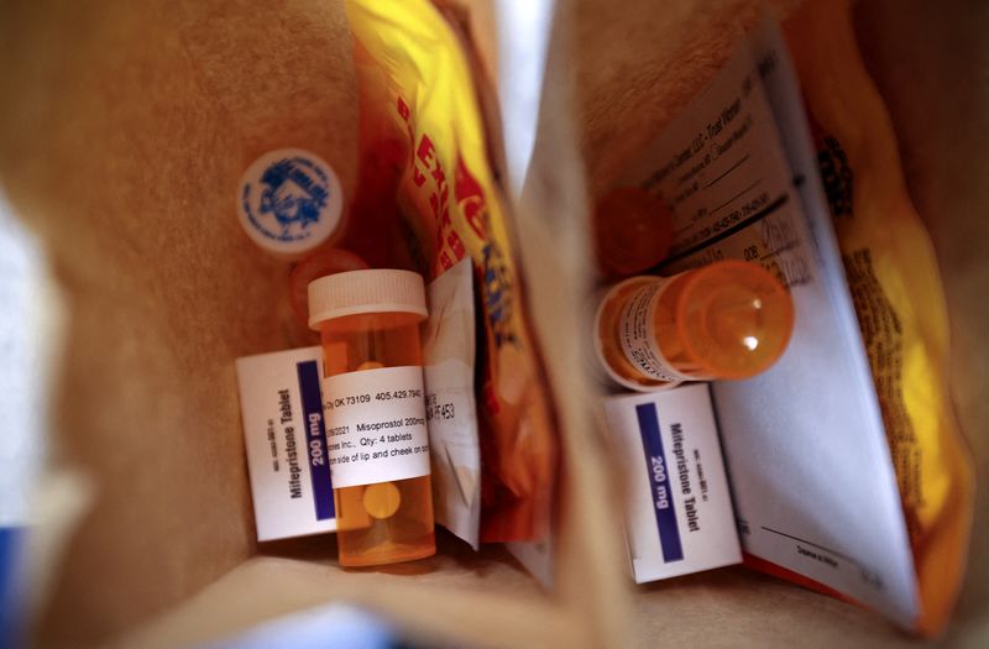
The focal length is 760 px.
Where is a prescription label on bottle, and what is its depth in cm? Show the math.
Position in the image: (376, 425)
Endpoints: (371, 483), (382, 367)
Apparent size = sqrt((382 - 371)**2 + (483 - 367)**2) = 117 px
Real size ~ 3.0 cm
Depth = focal length * real size / apparent size = 760 * 3.0 / 117 = 19.5 cm
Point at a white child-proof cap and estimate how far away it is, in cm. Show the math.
Position in the image: (366, 294)
Endpoints: (309, 299), (424, 288)
Apparent size = sqrt((424 - 309)**2 + (299 - 288)**2) = 116 px
Real size ~ 3.1 cm
Depth = focal length * real size / apparent size = 760 * 3.1 / 116 = 20.3 cm
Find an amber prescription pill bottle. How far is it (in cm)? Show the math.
Position in the image: (376, 413)
Endpoints: (366, 270), (386, 561)
Apparent size = sqrt((386 - 366)**2 + (561 - 270)**2) = 292 px
Real size ~ 7.9 cm
Depth = focal length * real size / apparent size = 760 * 7.9 / 292 = 20.6 cm
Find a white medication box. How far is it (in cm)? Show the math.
Position in the image: (674, 482)
Endpoints: (657, 393), (689, 571)
Apparent size = sqrt((689 - 657)**2 + (571 - 393)**2) = 181 px
Real size ~ 5.2 cm
Depth = focal length * real size / apparent size = 760 * 5.2 / 181 = 21.8 cm
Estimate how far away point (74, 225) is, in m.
0.169
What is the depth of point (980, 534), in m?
0.172
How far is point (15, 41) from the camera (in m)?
0.158
